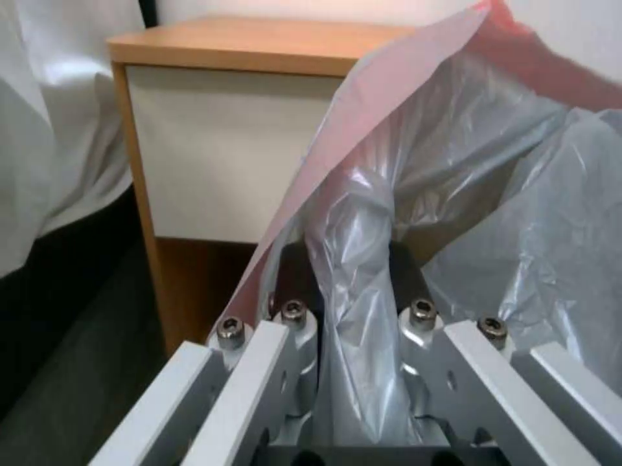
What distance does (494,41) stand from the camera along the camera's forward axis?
12.3 cm

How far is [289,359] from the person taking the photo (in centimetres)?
8.7

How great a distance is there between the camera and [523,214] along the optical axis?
152 mm

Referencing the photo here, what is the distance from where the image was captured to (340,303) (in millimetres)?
102

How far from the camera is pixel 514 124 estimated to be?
0.142 meters

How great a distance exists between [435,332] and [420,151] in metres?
0.072

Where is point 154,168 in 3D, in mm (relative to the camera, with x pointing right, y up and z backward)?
(-171, 53, -341)

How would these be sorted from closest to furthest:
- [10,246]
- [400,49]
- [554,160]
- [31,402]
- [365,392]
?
[365,392], [400,49], [554,160], [10,246], [31,402]

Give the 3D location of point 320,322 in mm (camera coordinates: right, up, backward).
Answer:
(3, -22, -103)

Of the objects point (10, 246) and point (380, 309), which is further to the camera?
point (10, 246)

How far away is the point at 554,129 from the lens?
5.75 inches

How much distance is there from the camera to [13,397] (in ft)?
1.038

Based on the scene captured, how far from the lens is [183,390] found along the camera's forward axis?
74 millimetres

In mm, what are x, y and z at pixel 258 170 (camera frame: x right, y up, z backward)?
(-58, 50, -338)

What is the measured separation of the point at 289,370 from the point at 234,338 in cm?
1.9

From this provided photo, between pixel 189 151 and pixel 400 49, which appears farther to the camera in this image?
pixel 189 151

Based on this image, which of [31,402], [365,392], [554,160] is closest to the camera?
[365,392]

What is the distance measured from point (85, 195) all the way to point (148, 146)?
3.81 inches

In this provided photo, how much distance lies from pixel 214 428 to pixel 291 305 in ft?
0.140

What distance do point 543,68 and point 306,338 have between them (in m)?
0.131

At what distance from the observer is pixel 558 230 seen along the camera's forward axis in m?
0.147

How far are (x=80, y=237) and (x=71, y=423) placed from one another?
0.673ft

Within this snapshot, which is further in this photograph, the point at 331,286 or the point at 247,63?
the point at 247,63
